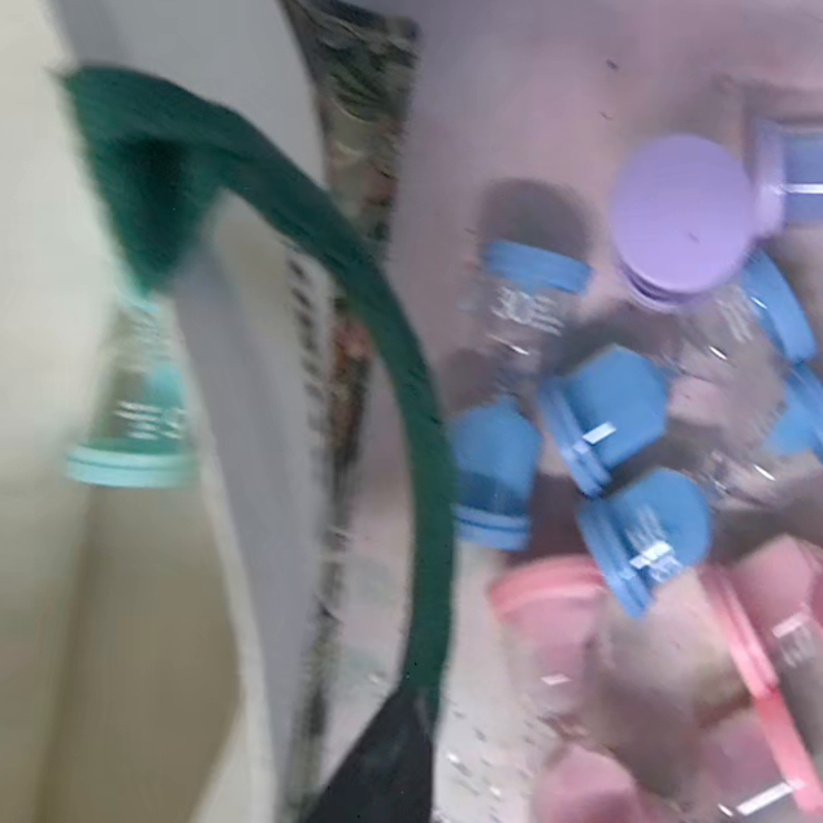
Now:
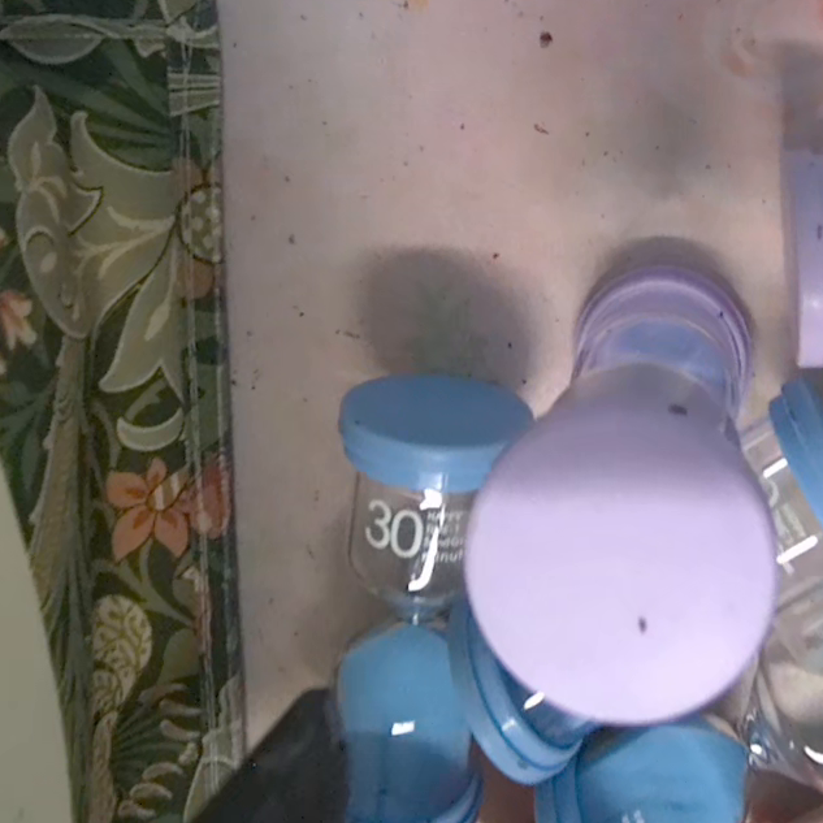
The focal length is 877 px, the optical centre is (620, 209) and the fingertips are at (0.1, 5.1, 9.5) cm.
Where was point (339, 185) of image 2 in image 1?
[477, 140]
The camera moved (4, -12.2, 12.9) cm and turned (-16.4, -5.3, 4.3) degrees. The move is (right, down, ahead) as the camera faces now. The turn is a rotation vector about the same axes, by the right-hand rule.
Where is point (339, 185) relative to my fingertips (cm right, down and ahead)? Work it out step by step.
Same point in image 1: (477, 140)
Lens distortion: small
Without the rotation = (477, 140) rotated by (16.4, 5.3, -4.3) degrees = (538, -115)
Shift in y = -115 - 185 = -300 px
Pixels from centre = -115 - 209 = -324 px
Depth = (focal length * move down - pixels from centre * move ahead) / shift = (877 * (-12.2) - (-324) * 12.9) / (-300) = (-10699.4 - (-4179.6)) / (-300) = -6519.8 / (-300) = 21.7 cm
Right of the camera = (x - centre x) * depth / focal length = (339 - 620) * 21.7 / 877 = -7.0 cm
Down from the camera = (y - centre y) * depth / focal length = (185 - 209) * 21.7 / 877 = -0.6 cm
From the fingertips = (right, down, depth) - fingertips = (-7.0, -0.6, 21.7) - (0.1, 5.1, 9.5) = (-7.1, -5.7, 12.2) cm
Would closing now pinch that exact spot? no
